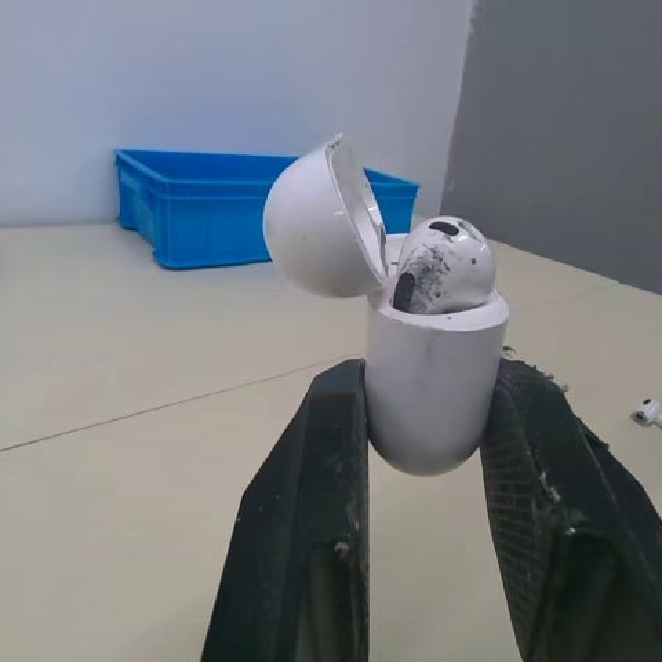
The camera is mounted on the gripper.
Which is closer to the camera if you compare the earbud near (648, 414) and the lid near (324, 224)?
lid
